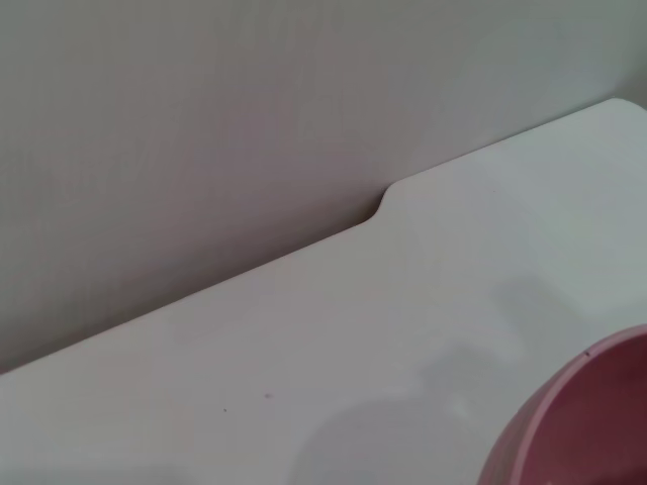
1. How far off is the spot at (206, 161) from whoever took this picture?
33.4 cm.
2. Assess if the spot at (476, 329) is at a larger distance from the camera than the spot at (466, 221). (Y/N)
N.
3. How far is the spot at (543, 115) from where the picture was taken?
59.1 cm.
4. Find the real distance, not the image one, between the spot at (543, 115) and the spot at (150, 57).
43.4 cm.
